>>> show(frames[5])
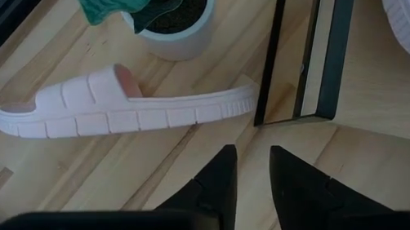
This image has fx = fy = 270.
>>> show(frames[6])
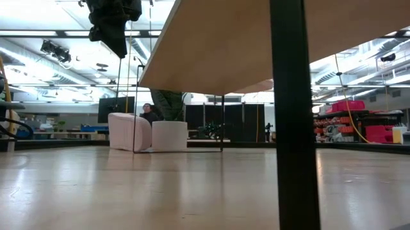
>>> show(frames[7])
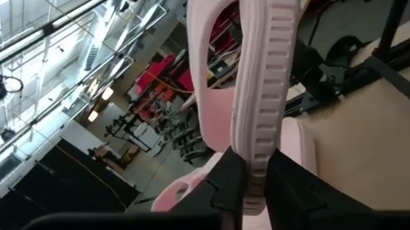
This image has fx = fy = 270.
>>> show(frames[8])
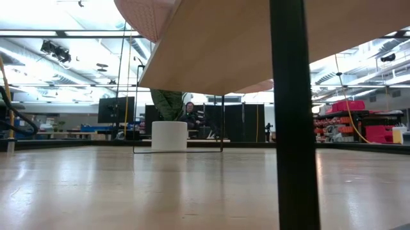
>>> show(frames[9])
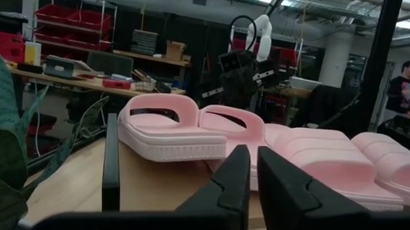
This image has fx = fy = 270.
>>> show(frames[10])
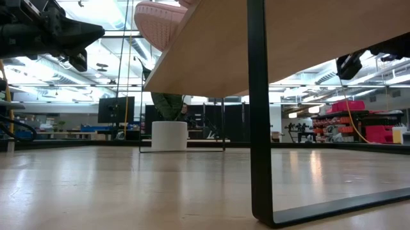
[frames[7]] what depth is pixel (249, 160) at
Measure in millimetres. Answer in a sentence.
The distance from the camera to pixel (249, 160) is 95 millimeters.

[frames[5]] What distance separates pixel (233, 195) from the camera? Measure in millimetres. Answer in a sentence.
Along the camera's viewing axis, pixel (233, 195) is 82 millimeters out.

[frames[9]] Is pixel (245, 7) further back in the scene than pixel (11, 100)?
Yes.

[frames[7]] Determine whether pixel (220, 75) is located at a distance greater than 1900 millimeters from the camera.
Yes.

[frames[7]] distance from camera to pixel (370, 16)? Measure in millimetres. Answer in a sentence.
In camera coordinates, pixel (370, 16) has a depth of 2812 millimeters.

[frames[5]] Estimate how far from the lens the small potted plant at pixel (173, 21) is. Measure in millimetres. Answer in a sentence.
The estimated depth of the small potted plant at pixel (173, 21) from the camera is 260 millimeters.

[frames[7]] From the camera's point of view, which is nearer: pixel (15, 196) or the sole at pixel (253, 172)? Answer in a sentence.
In the comparison between pixel (15, 196) and the sole at pixel (253, 172), the closer to the camera is the sole at pixel (253, 172).

